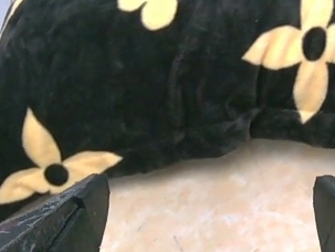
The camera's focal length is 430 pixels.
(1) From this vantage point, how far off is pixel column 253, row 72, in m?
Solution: 0.462
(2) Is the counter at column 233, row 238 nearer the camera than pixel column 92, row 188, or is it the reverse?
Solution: pixel column 92, row 188
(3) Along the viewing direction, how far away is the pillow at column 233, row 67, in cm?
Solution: 46.3
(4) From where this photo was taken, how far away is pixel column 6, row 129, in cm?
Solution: 52.3
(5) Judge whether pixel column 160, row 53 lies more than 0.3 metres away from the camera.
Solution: yes
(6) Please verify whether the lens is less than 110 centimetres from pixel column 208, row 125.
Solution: yes
